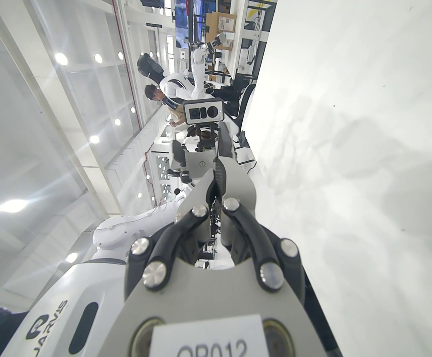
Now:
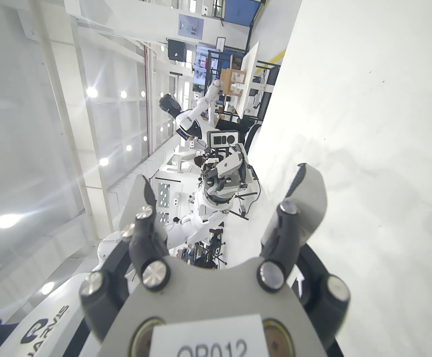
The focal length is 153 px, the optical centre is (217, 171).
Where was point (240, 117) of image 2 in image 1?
[232, 77]
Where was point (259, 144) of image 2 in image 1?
[253, 112]
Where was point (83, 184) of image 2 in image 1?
[79, 165]
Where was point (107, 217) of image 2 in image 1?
[111, 194]
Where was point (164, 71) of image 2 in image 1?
[140, 23]
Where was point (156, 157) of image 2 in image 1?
[148, 130]
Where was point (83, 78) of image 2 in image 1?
[44, 40]
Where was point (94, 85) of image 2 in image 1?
[62, 50]
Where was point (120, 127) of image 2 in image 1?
[103, 99]
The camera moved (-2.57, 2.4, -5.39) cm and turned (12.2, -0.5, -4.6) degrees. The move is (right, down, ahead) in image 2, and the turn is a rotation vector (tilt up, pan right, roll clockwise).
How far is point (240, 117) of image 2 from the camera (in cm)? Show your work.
Match in image 1: (232, 77)
Lens distortion: small
Without the rotation = (232, 77) rotated by (-12.2, 0.5, 4.6) degrees = (237, 118)
Disparity in x = 237 - 240 = -3 px, too small to triangulate
Depth by eye ~ 146.9 cm
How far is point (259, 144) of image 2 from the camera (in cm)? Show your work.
Match in image 1: (253, 112)
Lens distortion: small
Without the rotation = (253, 112) rotated by (-12.2, 0.5, 4.6) degrees = (256, 150)
Disparity in y = 150 - 144 = 6 px, too small to triangulate
Depth by eye ~ 57.1 cm
